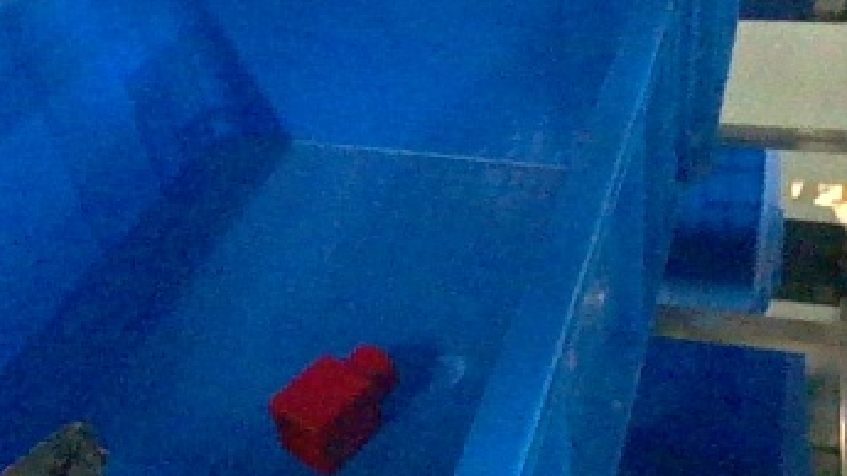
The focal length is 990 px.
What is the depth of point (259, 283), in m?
0.544
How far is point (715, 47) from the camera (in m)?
0.600
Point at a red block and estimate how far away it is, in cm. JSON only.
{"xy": [325, 413], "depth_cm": 42.8}
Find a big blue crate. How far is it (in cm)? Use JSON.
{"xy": [163, 182], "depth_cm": 61.6}
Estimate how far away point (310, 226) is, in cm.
57.7
